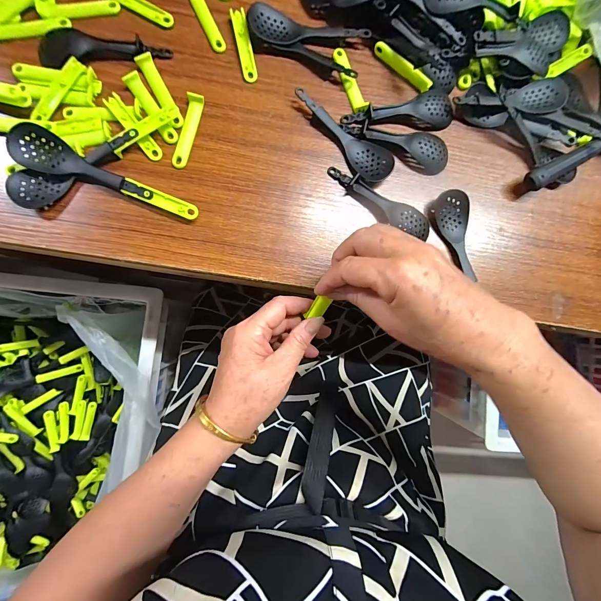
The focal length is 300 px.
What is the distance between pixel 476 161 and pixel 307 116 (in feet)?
0.66

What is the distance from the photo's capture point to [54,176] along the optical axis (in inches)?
11.63

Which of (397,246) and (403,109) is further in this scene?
(403,109)

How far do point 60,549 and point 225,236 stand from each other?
29.7 cm

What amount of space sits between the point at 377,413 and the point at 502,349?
285 mm

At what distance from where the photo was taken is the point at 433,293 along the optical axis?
0.20 meters

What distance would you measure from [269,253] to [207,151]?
12.6cm

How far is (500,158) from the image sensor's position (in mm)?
347

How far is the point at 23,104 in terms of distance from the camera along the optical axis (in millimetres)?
290

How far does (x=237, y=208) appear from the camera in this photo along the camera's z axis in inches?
12.33

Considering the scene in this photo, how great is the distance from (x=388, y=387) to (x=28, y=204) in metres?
0.50

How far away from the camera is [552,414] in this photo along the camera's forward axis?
0.21 metres

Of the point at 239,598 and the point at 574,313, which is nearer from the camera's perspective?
the point at 239,598

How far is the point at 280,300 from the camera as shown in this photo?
10.87 inches

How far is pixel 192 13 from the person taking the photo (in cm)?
32.4

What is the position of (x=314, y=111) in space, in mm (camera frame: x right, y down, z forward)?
(15, -202, 319)

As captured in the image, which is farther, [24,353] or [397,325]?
[24,353]

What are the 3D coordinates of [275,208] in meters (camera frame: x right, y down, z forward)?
(-0.027, -0.097, 0.317)

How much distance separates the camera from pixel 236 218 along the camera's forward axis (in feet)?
1.02

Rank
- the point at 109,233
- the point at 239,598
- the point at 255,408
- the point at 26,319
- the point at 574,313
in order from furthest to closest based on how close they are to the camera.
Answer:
the point at 26,319
the point at 574,313
the point at 109,233
the point at 255,408
the point at 239,598

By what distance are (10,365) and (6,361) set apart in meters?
0.02

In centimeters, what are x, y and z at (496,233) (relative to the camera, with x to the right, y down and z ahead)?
(22.0, -7.6, 33.6)

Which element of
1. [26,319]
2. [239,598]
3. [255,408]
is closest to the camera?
[239,598]
